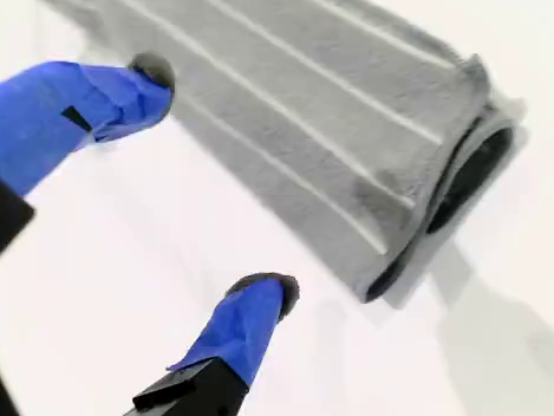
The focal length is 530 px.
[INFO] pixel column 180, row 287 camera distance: 31.7 cm
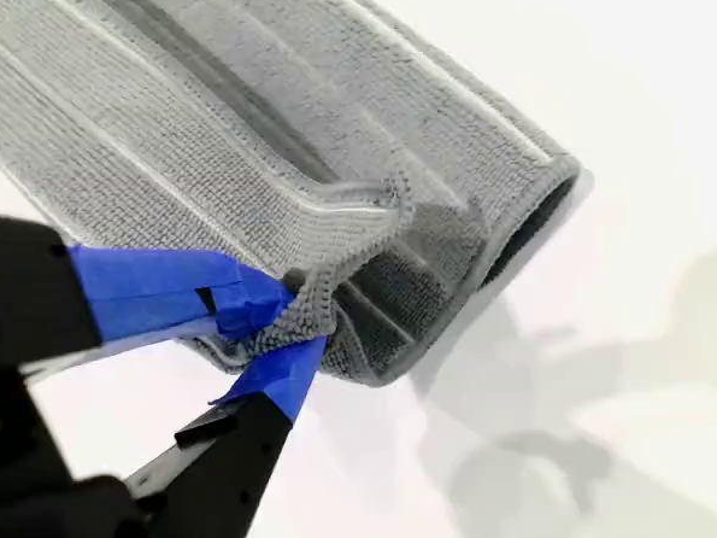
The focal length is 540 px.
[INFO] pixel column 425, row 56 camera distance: 17.1 cm
